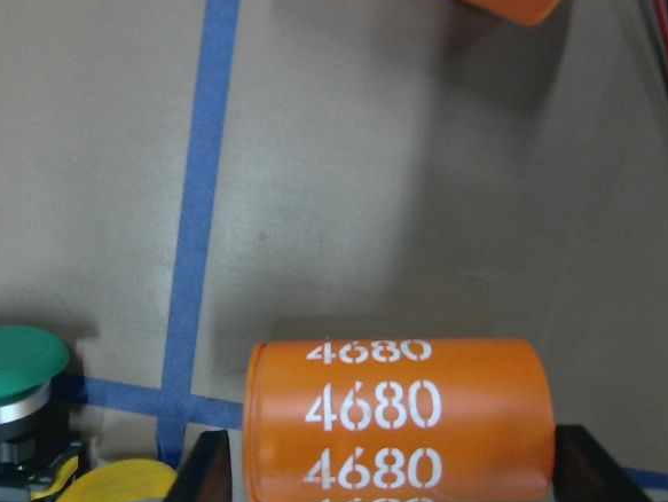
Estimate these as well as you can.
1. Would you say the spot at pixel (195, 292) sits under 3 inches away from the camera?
no
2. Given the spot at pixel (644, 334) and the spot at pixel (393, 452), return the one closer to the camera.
spot at pixel (393, 452)
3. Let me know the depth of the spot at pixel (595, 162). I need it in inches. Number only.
6.5
